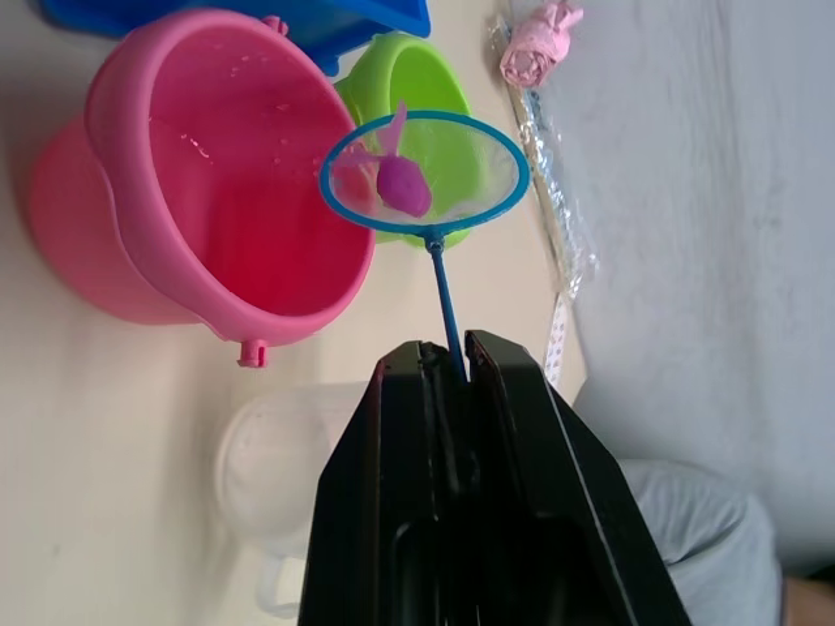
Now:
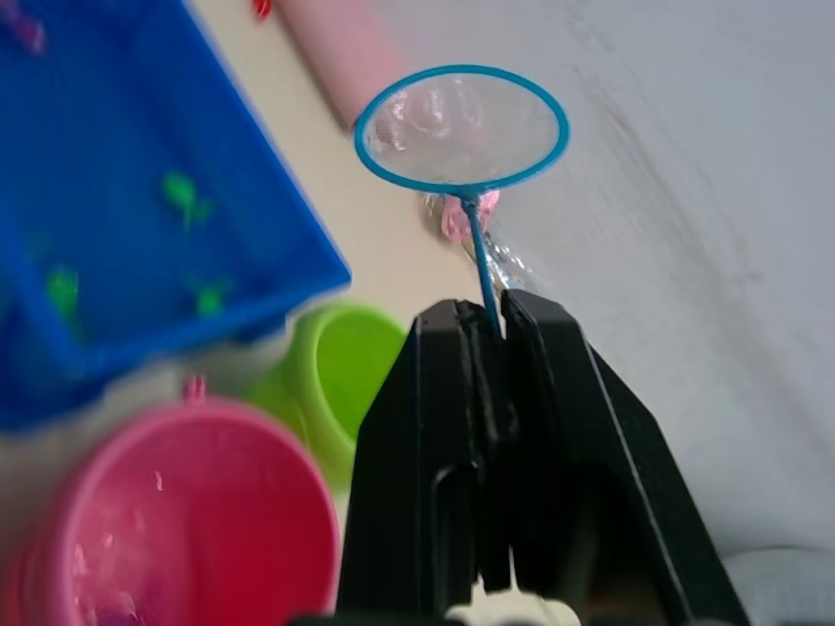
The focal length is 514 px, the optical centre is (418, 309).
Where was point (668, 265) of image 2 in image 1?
[814, 191]
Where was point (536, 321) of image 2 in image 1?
on the gripper
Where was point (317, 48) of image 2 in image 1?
out of view
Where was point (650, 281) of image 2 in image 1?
[786, 207]
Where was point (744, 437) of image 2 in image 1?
out of view
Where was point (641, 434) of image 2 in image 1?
on the gripper
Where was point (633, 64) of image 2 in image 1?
out of view
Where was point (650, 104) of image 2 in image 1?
out of view
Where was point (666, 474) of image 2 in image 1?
on the gripper
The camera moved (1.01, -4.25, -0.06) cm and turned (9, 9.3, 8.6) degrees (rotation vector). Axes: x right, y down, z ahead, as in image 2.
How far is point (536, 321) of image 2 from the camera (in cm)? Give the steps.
In image 1: it moves with the camera, so can't triangulate
Estimated depth ≈ 7.1 cm
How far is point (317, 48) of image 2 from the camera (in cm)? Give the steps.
In image 1: out of view, so can't triangulate
Estimated depth ≈ 58.6 cm
